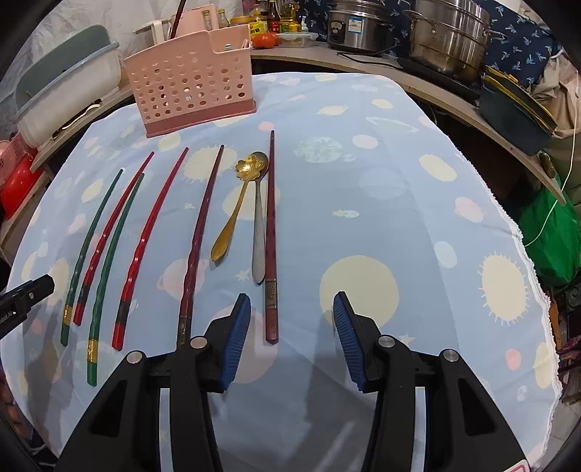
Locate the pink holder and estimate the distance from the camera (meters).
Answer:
(192,83), 0.228 meters

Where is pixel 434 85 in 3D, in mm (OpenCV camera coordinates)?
(428, -477, 444)

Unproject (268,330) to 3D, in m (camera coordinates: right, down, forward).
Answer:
(-0.014, 0.051, 0.126)

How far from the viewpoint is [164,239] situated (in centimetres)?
17.1

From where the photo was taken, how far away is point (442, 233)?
0.511 feet

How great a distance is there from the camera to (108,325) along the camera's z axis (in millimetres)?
127

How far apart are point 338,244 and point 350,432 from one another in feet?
0.408

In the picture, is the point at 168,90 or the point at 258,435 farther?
the point at 168,90

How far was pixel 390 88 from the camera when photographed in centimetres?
31.8

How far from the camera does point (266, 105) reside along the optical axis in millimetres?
300

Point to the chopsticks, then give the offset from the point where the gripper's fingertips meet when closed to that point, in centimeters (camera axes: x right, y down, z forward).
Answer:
(137, 251), offset (-13.6, -3.0, 3.3)

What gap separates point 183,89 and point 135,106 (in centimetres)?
29.1

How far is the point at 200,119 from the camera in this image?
0.277 meters

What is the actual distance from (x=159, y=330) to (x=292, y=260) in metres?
0.107

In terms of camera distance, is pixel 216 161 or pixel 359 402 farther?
pixel 216 161

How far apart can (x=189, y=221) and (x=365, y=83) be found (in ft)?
1.297

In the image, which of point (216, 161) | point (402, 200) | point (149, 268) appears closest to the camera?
point (149, 268)

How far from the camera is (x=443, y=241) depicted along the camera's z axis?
5.95 inches

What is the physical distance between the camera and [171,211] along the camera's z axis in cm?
18.8
